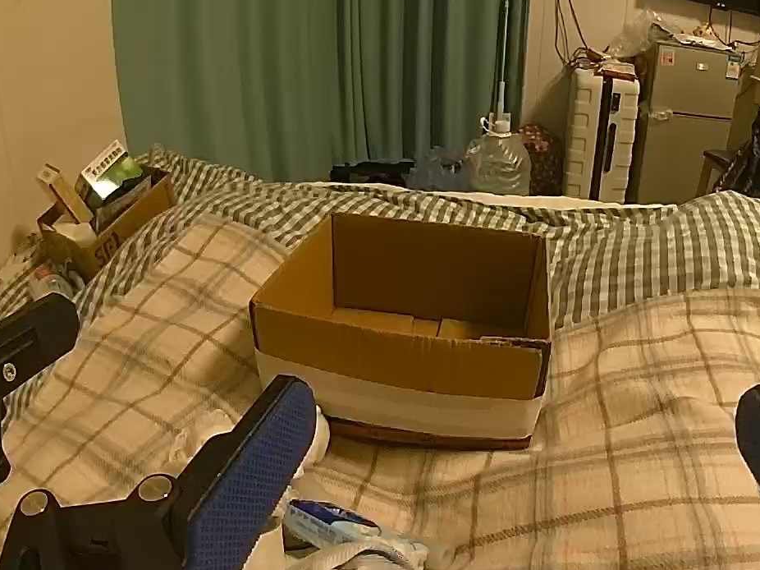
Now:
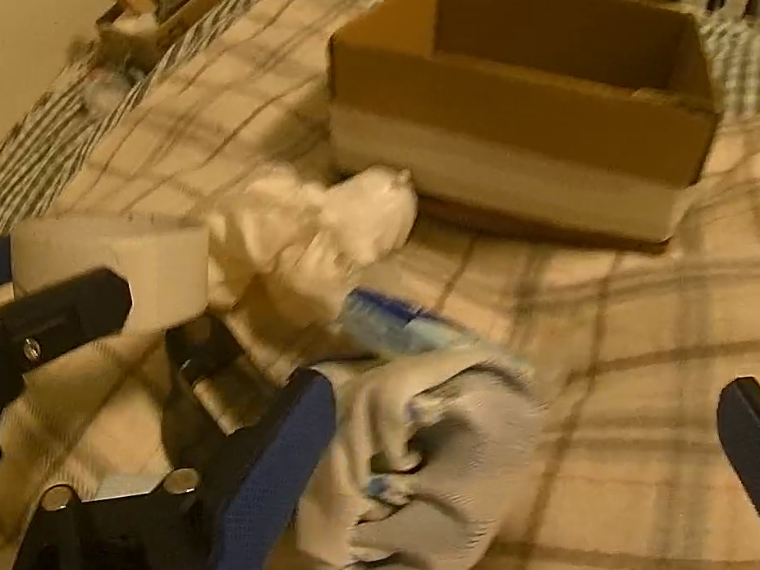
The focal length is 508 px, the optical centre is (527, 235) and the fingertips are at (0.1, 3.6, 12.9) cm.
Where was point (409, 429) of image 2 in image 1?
out of view
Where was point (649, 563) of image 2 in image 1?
out of view
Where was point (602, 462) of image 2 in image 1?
out of view
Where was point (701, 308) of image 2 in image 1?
[547, 493]
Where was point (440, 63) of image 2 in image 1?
[336, 323]
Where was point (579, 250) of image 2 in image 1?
[460, 452]
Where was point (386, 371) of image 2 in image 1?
[314, 556]
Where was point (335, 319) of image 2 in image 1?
[281, 520]
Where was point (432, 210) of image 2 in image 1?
[343, 430]
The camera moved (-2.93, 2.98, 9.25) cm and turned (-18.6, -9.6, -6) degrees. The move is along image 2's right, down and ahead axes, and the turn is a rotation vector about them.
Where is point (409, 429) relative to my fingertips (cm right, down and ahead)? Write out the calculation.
Same point in image 1: out of view, so can't triangulate
Depth ≈ 10.9 cm
Right of the camera ≈ -2.7 cm
Down from the camera ≈ 4.5 cm
Offset = (right, down, depth) - fingertips = (-2.7, 4.5, 10.9) - (0.1, 3.6, 12.9) = (-2.8, 0.9, -2.0) cm
Would the fingertips close on that exact spot? maybe
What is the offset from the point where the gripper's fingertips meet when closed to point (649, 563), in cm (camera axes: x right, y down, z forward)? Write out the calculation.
Same point in image 1: out of view, so can't triangulate
Depth ≈ 12.7 cm
Right of the camera ≈ 3.7 cm
Down from the camera ≈ 9.9 cm
Offset = (right, down, depth) - fingertips = (3.7, 9.9, 12.7) - (0.1, 3.6, 12.9) = (3.6, 6.3, -0.2) cm
Would the fingertips close on that exact spot? no
